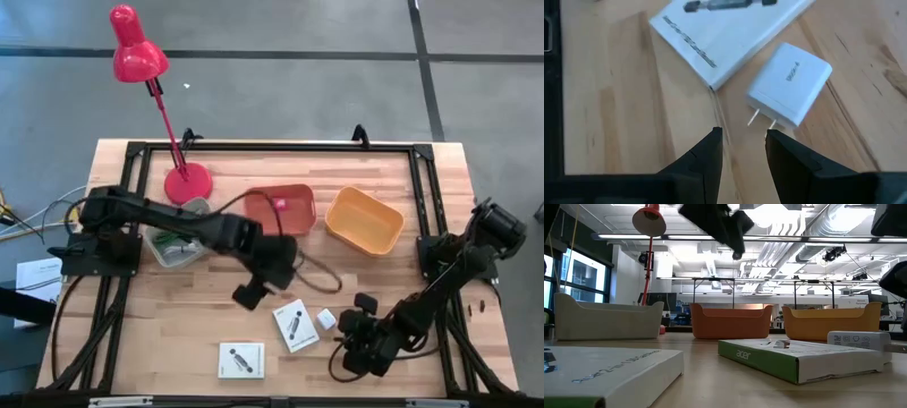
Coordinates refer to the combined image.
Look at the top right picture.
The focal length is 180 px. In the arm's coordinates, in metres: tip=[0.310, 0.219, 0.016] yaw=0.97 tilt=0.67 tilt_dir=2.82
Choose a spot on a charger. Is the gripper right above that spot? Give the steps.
Charger: pixel (790, 76)
Where the gripper would land: (751, 138)
Error right in the image ≈ 0.028 m
Error up in the image ≈ 0.034 m
Image right, in the arm's axes = (cos(yaw), sin(yaw)) = (cos(0.97), sin(0.97)) = (0.565, 0.825)
Image up, in the arm's axes = (-sin(yaw), cos(yaw)) = (-0.825, 0.565)
Move = error right × image right + error up × image up = 0.028 × (0.565, 0.825) + 0.034 × (-0.825, 0.565) = (-0.012, 0.042) m
Target = tip + move = (0.310, 0.219) + (-0.012, 0.042) = (0.298, 0.261) m
Distance to move = √((-0.012)² + 0.042²) = 0.044 m
Lined up (within 0.02 m)? 0.044 ≥ 0.02, so no
